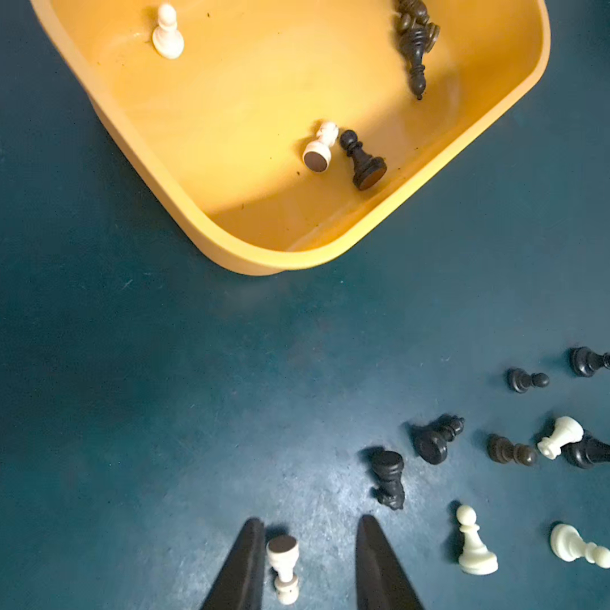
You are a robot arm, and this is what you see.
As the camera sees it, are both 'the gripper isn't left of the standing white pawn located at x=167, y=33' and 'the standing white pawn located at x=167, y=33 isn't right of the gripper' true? yes
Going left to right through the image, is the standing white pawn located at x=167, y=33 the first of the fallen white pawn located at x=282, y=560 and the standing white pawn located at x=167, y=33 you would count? yes
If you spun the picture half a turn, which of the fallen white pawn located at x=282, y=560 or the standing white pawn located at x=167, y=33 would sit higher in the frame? the fallen white pawn
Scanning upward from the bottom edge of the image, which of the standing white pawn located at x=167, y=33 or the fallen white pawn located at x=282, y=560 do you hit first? the fallen white pawn
